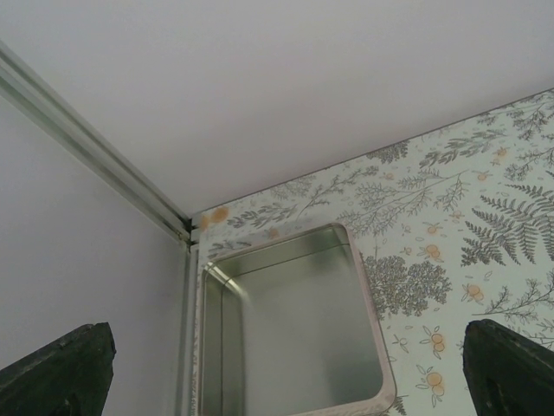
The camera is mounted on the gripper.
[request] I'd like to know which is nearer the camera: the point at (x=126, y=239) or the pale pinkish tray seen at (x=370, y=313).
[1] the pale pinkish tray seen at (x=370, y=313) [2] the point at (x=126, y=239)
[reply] 1
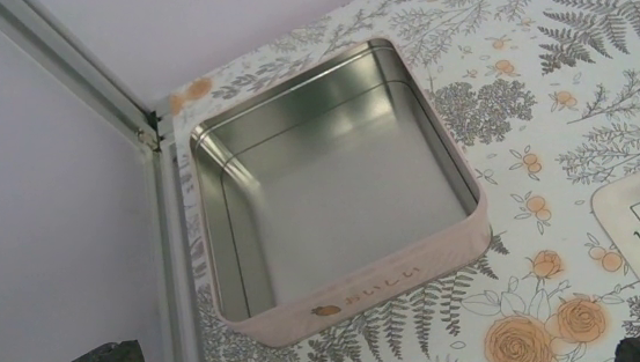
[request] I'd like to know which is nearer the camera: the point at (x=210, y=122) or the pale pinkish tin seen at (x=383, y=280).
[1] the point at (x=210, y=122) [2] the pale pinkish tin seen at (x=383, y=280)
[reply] 2
